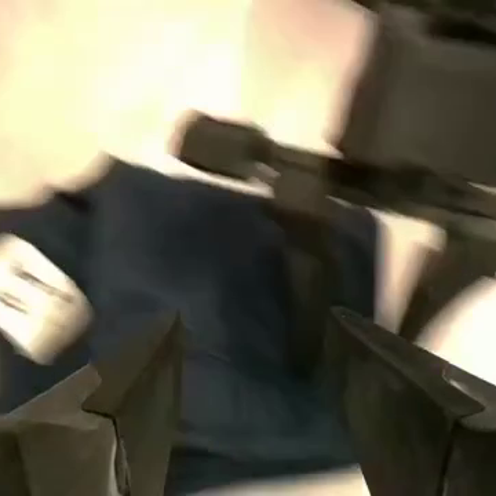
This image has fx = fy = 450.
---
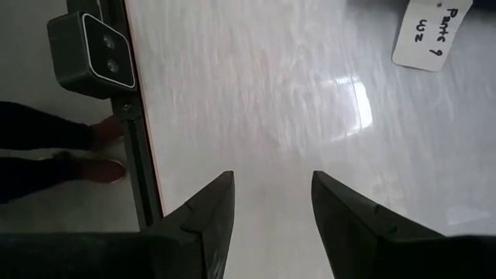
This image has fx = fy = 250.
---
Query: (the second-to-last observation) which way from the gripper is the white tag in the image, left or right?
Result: Left.
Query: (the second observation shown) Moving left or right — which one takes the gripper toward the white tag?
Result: Right.
